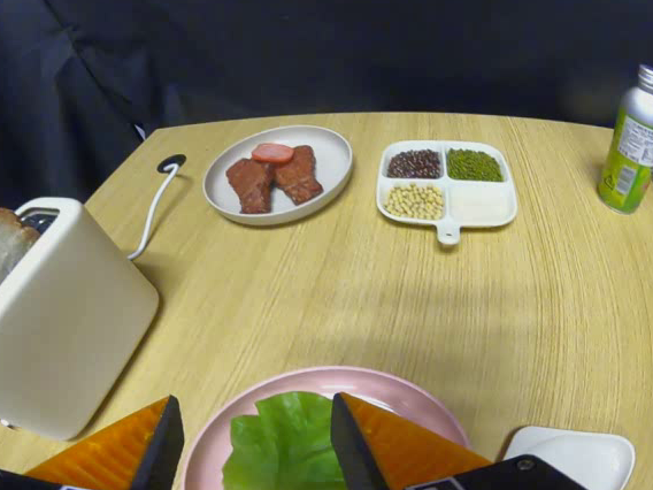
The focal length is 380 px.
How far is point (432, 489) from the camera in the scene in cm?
6.8

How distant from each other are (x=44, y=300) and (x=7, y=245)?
0.191ft

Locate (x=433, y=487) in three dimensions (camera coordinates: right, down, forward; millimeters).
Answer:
(29, 64, 69)

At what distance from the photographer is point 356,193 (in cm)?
45.6

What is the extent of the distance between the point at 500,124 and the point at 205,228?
0.481 metres

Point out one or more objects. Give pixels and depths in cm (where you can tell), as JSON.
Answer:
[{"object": "table", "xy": [542, 327], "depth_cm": 28.6}, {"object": "can", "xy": [634, 142]}, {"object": "toaster", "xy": [47, 327], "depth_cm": 22.8}, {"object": "greens", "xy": [284, 475]}, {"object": "white tray", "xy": [576, 458]}]

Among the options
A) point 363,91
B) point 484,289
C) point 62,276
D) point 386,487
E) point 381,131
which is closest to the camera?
point 386,487

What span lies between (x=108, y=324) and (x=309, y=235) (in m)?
0.237

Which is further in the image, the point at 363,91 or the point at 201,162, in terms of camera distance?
the point at 363,91

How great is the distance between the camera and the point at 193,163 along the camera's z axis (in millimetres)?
598

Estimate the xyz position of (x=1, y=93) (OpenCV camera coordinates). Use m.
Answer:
(-0.802, -0.464, 0.622)

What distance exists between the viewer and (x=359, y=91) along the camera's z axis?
68.4cm

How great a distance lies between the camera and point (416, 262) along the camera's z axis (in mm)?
365

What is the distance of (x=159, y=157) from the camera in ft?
2.139

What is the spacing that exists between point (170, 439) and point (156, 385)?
239mm

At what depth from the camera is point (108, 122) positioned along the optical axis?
868mm

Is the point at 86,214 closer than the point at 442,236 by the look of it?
Yes

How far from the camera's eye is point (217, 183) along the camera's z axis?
0.510 m
